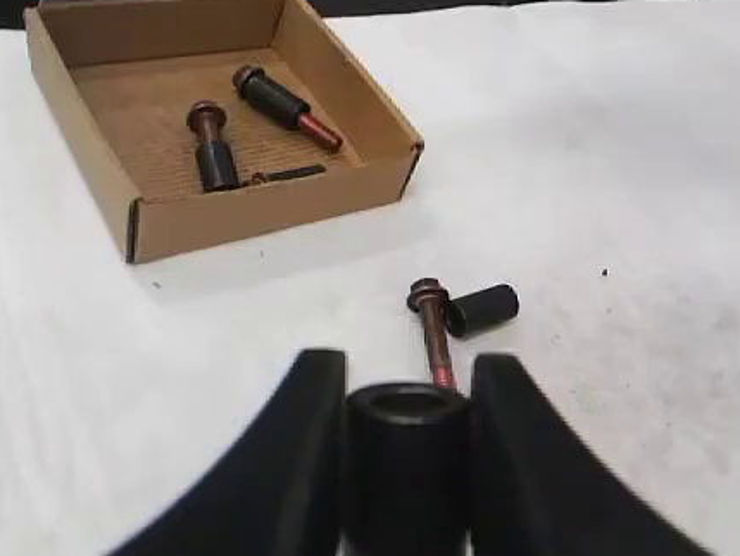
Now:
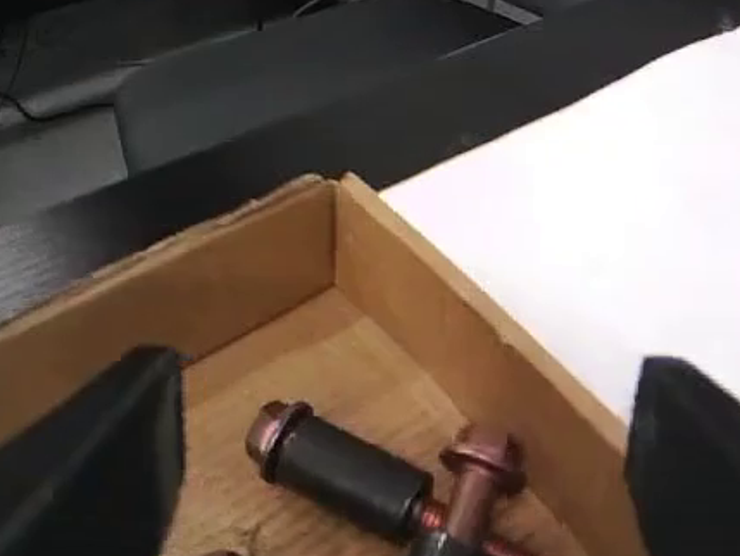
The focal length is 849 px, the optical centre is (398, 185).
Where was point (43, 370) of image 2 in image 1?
[141, 23]
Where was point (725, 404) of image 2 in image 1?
on the gripper
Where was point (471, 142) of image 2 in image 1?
[355, 13]
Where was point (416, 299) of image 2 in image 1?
[314, 47]
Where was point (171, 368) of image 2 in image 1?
on the gripper
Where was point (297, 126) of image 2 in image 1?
out of view
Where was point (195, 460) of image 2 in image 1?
[197, 86]
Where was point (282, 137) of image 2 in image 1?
out of view
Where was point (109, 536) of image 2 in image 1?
on the gripper
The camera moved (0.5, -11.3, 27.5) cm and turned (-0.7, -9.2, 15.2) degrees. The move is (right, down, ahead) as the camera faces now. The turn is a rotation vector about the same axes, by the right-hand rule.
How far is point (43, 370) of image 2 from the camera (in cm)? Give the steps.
In image 1: (141, 23)
Lens distortion: small
Corrected for the turn = (141, 23) rotated by (0.7, 9.2, -15.2) degrees = (249, 72)
Disparity in y = 72 - 370 = -298 px
Pixels from centre = 72 - 185 = -113 px
Depth = (focal length · move down - pixels from centre · move ahead) / disparity = (849 · (-11.3) - (-113) · 27.5) / (-298) = (-9593.7 - (-3107.5)) / (-298) = -6486.2 / (-298) = 21.8 cm
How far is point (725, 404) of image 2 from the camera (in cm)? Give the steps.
In image 1: it moves with the camera, so can't triangulate
Depth ≈ 10.1 cm
